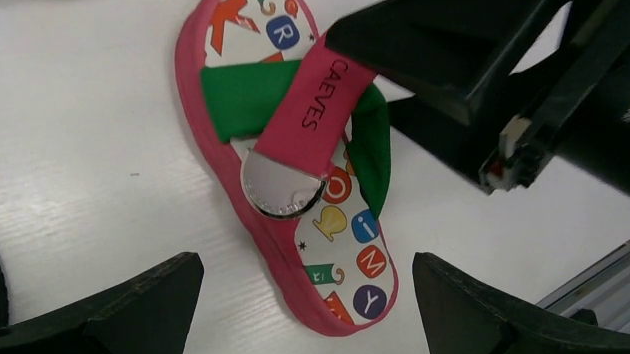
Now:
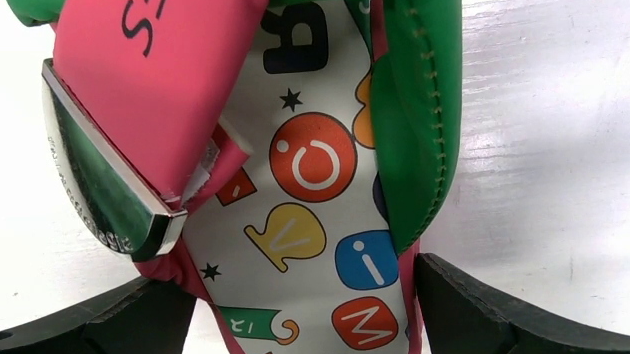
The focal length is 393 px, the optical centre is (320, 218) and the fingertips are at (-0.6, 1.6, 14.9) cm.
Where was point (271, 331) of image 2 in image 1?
[332, 277]
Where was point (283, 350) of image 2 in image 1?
[339, 288]
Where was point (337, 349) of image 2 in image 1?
[363, 280]
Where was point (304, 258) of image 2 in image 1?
[339, 231]
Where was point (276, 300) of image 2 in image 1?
[331, 258]
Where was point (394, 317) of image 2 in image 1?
[382, 254]
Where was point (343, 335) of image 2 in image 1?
[363, 271]
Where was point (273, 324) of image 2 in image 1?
[332, 272]
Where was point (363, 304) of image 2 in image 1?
[368, 250]
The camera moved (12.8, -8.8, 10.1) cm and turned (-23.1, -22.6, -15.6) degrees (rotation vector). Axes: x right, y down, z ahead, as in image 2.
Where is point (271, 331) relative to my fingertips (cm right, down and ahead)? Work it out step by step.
Same point in image 1: (332, 277)
Lens distortion: small
With the camera's turn undone = (332, 277) rotated by (23.1, 22.6, 15.6) degrees = (504, 138)
Parallax in x = 504 - 271 = 233 px
Pixels from centre = 504 - 320 = 184 px
Depth = (focal length · move right - pixels from centre · move ahead) / parallax = (393 · 12.8 - 184 · 10.1) / 233 = (5030.4 - 1858.4) / 233 = 3172 / 233 = 13.6 cm
Right of the camera = (x - centre x) · depth / focal length = (271 - 320) · 13.6 / 393 = -1.7 cm
Down from the camera = (y - centre y) · depth / focal length = (331 - 218) · 13.6 / 393 = 3.9 cm
From the fingertips = (right, down, depth) - fingertips = (-1.7, 3.9, 13.6) - (-0.6, 1.6, 14.9) = (-1.1, 2.3, -1.3) cm
Would closing now pinch that exact spot? maybe
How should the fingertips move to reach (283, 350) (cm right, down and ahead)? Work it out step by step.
Same point in image 1: (339, 288)
Lens distortion: small
With the camera's turn undone = (339, 288) rotated by (23.1, 22.6, 15.6) degrees = (508, 152)
Parallax in x = 508 - 283 = 225 px
Pixels from centre = 508 - 320 = 188 px
Depth = (focal length · move right - pixels from centre · move ahead) / parallax = (393 · 12.8 - 188 · 10.1) / 225 = (5030.4 - 1898.8) / 225 = 3131.6 / 225 = 13.9 cm
Right of the camera = (x - centre x) · depth / focal length = (283 - 320) · 13.9 / 393 = -1.3 cm
Down from the camera = (y - centre y) · depth / focal length = (350 - 218) · 13.9 / 393 = 4.7 cm
From the fingertips = (right, down, depth) - fingertips = (-1.3, 4.7, 13.9) - (-0.6, 1.6, 14.9) = (-0.7, 3.1, -1.0) cm
Would closing now pinch that exact spot? maybe
